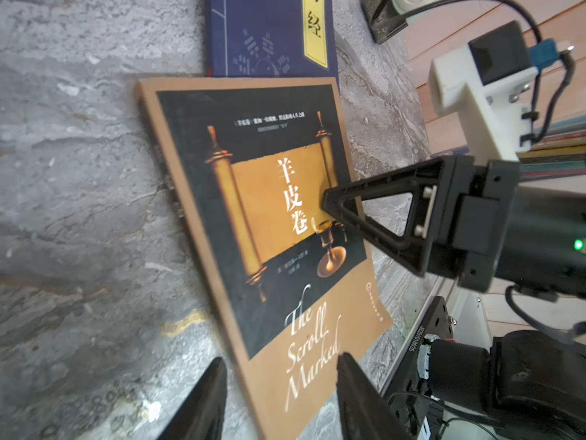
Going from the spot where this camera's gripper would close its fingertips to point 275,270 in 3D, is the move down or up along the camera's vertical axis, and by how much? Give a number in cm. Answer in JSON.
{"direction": "up", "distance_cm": 2.2}

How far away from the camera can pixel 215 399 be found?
0.07m

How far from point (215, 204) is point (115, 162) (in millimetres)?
51

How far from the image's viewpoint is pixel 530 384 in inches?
8.86

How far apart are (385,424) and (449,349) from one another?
11.54 inches

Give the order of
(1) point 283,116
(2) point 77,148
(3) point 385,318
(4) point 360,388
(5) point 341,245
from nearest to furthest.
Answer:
1. (4) point 360,388
2. (2) point 77,148
3. (1) point 283,116
4. (5) point 341,245
5. (3) point 385,318

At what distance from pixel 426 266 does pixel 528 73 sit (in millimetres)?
120

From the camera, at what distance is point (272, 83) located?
0.560 feet

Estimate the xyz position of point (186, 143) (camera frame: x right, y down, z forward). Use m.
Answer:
(-0.056, -0.037, 0.128)

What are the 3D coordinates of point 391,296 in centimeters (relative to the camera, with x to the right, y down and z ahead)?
(11.1, 8.2, 28.2)

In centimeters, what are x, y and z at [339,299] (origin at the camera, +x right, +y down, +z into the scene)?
(3.7, 6.0, 20.0)

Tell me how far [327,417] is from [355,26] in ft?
1.22

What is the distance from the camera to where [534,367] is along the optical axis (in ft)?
0.76

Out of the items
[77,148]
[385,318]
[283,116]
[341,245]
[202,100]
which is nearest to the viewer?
[77,148]

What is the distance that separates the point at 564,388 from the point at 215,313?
294 millimetres

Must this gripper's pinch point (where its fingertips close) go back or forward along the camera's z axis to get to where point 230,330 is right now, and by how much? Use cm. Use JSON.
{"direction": "forward", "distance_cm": 4.1}

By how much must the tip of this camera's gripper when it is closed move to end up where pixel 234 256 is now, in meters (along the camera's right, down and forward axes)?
(-0.030, -0.032, 0.046)

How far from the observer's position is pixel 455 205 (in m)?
0.14

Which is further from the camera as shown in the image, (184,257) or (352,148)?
(352,148)

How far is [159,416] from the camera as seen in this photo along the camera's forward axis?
11.6 centimetres

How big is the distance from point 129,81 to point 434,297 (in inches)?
16.22

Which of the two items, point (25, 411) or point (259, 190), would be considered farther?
point (259, 190)

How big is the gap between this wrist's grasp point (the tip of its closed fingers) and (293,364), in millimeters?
79

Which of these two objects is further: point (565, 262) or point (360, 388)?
point (565, 262)

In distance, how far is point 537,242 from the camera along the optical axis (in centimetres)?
14.1

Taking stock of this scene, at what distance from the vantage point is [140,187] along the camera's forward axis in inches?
4.84

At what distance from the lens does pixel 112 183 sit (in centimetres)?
11.5
